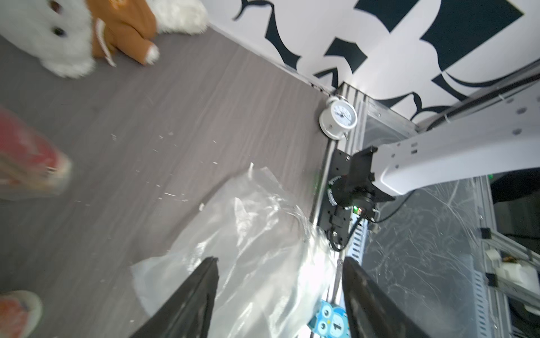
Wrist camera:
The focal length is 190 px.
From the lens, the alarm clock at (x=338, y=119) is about 45.9 centimetres away.
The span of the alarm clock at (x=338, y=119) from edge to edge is 9.4 centimetres.
